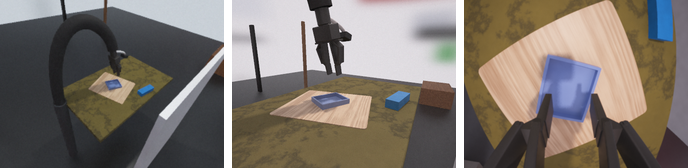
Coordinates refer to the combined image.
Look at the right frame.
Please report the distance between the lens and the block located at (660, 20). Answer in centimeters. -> Roughly 19.3 centimeters.
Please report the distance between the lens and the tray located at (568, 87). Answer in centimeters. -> Roughly 24.0 centimeters.
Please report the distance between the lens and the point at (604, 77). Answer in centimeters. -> Roughly 24.6 centimeters.
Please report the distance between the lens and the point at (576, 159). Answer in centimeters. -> Roughly 31.0 centimeters.
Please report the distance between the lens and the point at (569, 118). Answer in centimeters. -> Roughly 24.4 centimeters.
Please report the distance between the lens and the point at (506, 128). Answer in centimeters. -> Roughly 25.9 centimeters.
